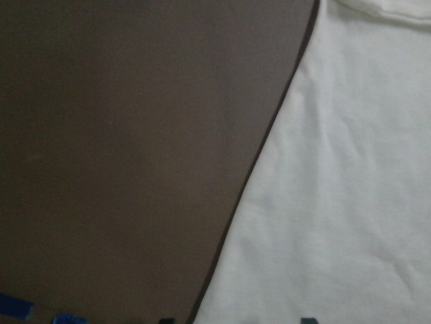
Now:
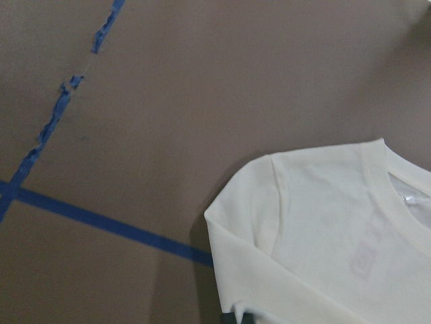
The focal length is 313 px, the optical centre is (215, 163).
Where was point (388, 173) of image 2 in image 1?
out of view
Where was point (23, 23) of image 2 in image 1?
out of view
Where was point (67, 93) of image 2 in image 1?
out of view
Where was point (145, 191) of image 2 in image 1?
out of view
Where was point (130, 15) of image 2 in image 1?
out of view
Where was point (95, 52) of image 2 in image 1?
out of view
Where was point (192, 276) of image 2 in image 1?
out of view
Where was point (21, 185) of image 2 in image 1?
out of view
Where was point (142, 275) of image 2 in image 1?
out of view
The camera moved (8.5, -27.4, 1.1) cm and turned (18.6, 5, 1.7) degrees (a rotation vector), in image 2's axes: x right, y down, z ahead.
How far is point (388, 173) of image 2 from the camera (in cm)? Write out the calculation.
In image 1: out of view, so can't triangulate
Estimated depth ≈ 31.9 cm
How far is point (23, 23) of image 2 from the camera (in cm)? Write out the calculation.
In image 1: out of view, so can't triangulate
Estimated depth ≈ 29.8 cm
